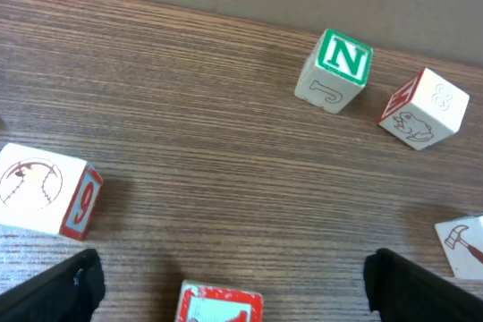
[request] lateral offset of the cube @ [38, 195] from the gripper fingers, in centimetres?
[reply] left by 7.2 cm
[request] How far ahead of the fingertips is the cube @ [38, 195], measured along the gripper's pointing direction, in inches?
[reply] 0.7 in
